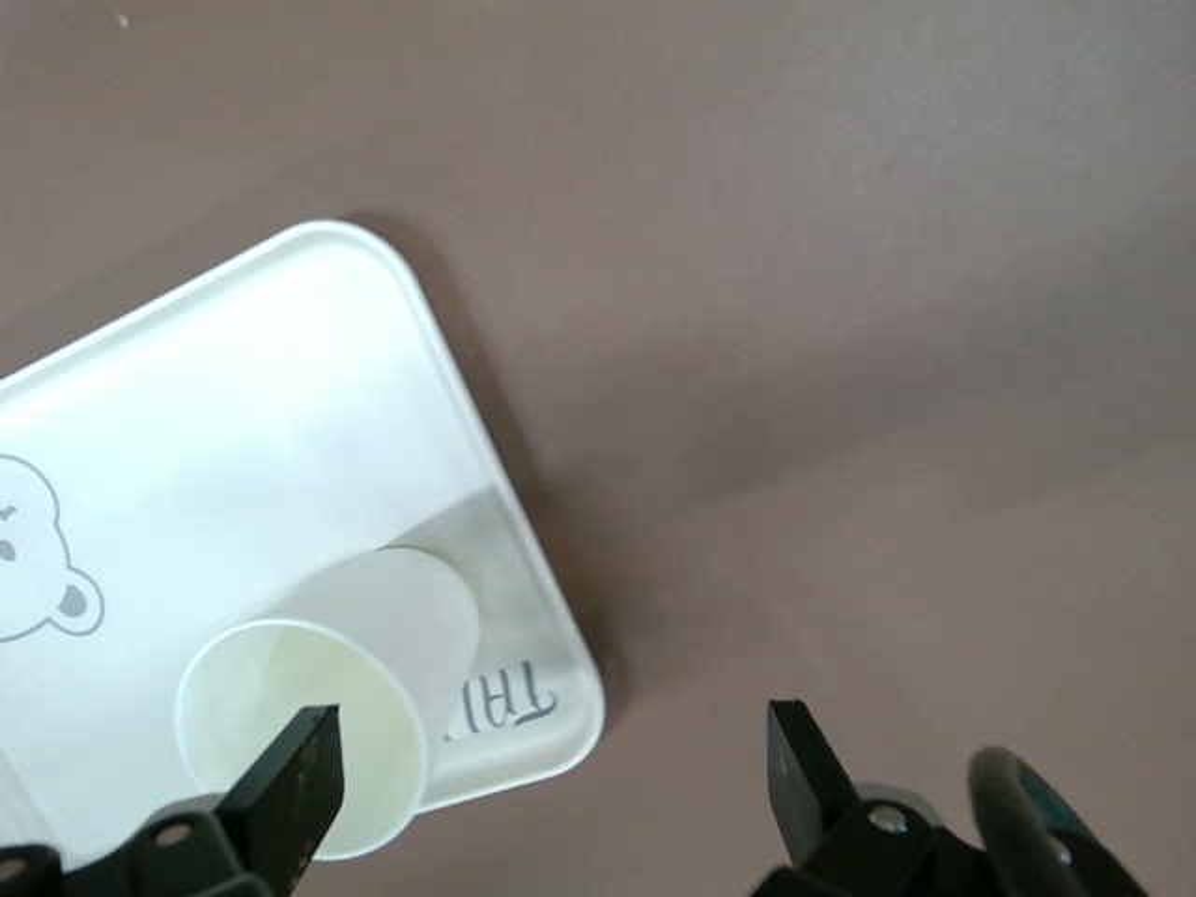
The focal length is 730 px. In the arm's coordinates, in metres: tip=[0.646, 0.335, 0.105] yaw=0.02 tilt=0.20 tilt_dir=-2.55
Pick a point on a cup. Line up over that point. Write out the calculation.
Cup: pixel (389, 632)
Where the gripper would land: (619, 550)
Offset right in the picture ~ -0.059 m
Offset up in the picture ~ -0.005 m
Picture right, in the arm's axes = (cos(yaw), sin(yaw)) = (cos(0.02), sin(0.02)) = (1.000, 0.020)
Picture up, in the arm's axes = (-sin(yaw), cos(yaw)) = (-0.020, 1.000)
Move = offset right * picture right + offset up * picture up = -0.059 * (1.000, 0.020) + (-0.005) * (-0.020, 1.000) = (-0.059, -0.006) m
New position = tip + move = (0.646, 0.335) + (-0.059, -0.006) = (0.587, 0.329) m
Length of the move = sqrt((-0.059)**2 + (-0.006)**2) = 0.059 m
Lined up to begin with (within 0.02 m)? 0.059 >= 0.02, so no
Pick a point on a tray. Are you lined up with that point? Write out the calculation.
Tray: pixel (225, 469)
Where the gripper would land: (619, 550)
Offset right in the picture ~ -0.153 m
Offset up in the picture ~ 0.026 m
Picture right, in the arm's axes = (cos(yaw), sin(yaw)) = (cos(0.02), sin(0.02)) = (1.000, 0.020)
Picture up, in the arm's axes = (-sin(yaw), cos(yaw)) = (-0.020, 1.000)
Move = offset right * picture right + offset up * picture up = -0.153 * (1.000, 0.020) + 0.026 * (-0.020, 1.000) = (-0.154, 0.023) m
New position = tip + move = (0.646, 0.335) + (-0.154, 0.023) = (0.492, 0.358) m
Length of the move = sqrt((-0.154)**2 + 0.023**2) = 0.156 m
Lined up (within 0.02 m)? 0.156 >= 0.02, so no
